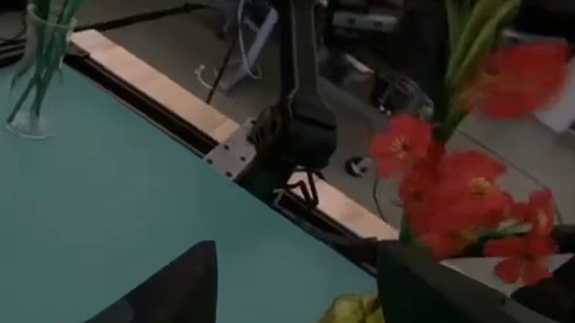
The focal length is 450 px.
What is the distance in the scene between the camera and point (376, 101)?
9.575 feet

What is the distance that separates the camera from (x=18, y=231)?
395 millimetres

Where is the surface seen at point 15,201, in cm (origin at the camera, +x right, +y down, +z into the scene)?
(-26.7, 3.9, 41.9)

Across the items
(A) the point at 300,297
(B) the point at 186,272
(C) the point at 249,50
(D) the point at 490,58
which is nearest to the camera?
(B) the point at 186,272

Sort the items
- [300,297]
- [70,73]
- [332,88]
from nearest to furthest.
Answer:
[300,297], [70,73], [332,88]

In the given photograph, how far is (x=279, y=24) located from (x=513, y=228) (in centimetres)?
44.9

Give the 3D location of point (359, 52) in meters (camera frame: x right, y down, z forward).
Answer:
(0.059, -0.090, 0.380)

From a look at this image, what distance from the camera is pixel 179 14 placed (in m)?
3.402

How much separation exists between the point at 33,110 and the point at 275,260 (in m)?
0.333

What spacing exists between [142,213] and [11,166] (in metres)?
0.143

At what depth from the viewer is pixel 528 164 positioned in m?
4.389

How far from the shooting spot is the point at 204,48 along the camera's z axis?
312.7 cm

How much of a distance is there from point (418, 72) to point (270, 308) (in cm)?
28.8

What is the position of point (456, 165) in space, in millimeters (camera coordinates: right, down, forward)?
(99, 3, 269)

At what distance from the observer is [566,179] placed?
457.0cm

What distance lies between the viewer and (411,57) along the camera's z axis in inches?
13.16

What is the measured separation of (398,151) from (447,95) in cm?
4.8

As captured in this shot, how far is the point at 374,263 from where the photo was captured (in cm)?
58.3

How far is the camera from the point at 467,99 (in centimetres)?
27.3

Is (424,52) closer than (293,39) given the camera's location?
Yes

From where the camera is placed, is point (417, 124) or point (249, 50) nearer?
point (417, 124)

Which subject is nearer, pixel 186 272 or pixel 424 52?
pixel 186 272

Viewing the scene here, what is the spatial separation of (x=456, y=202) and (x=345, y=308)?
20.4 cm
